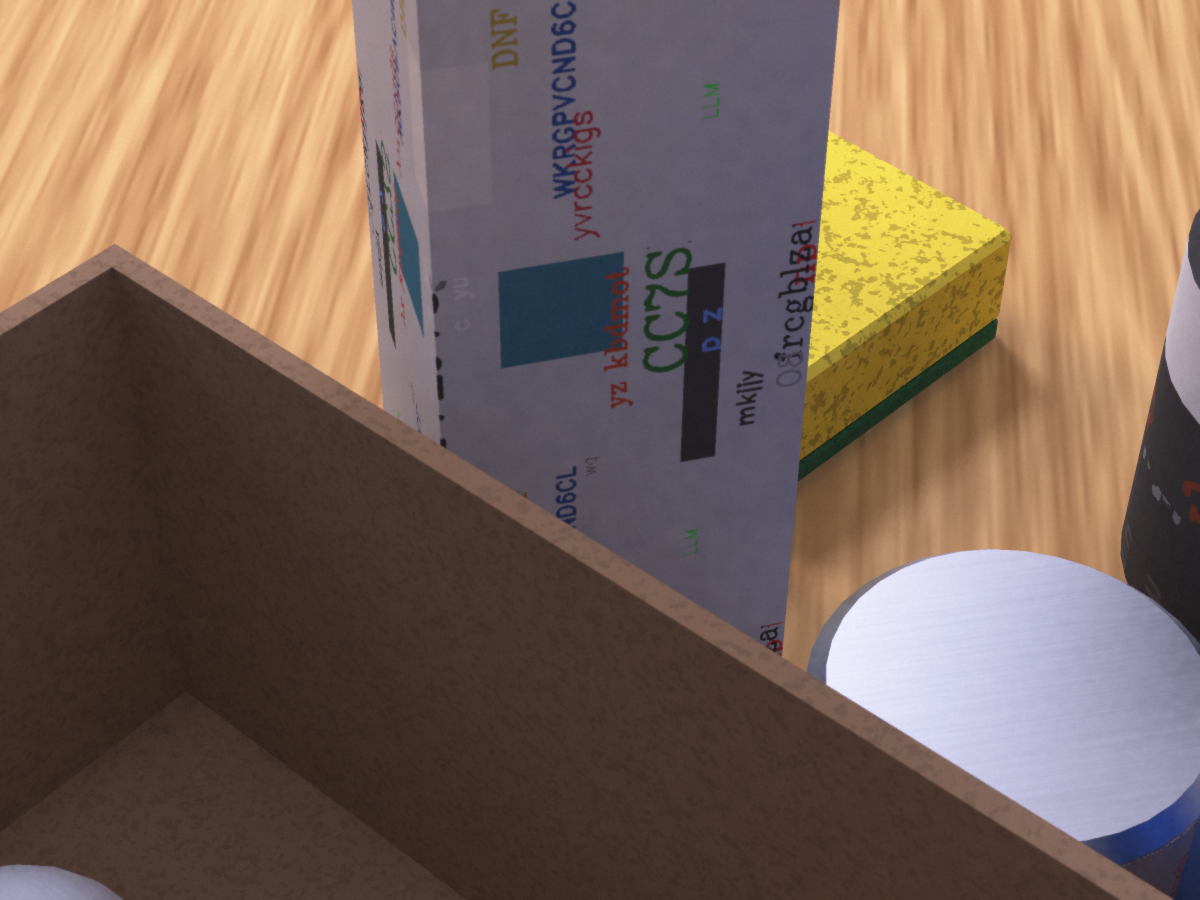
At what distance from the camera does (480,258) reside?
0.387 m

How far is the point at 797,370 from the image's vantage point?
1.390ft

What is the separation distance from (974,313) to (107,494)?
231 millimetres

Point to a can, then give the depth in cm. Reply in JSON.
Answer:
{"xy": [1036, 692], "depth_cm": 46.3}

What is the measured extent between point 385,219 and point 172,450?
0.202 feet

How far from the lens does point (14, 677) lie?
457mm

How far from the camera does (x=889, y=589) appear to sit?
1.585ft

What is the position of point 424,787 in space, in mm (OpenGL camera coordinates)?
(-34, -65, -451)

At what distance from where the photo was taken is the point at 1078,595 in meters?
0.482

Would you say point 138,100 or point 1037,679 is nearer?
point 1037,679

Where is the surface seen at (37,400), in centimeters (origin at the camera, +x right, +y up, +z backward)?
(-10.3, 0.9, -42.5)

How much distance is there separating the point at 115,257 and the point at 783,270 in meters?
0.122

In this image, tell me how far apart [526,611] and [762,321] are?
0.069 m

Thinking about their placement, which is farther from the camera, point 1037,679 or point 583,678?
point 1037,679

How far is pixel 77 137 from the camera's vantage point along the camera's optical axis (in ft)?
2.159

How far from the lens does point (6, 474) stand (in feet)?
1.404

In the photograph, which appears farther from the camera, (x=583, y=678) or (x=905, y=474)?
(x=905, y=474)

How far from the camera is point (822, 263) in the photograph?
0.563m
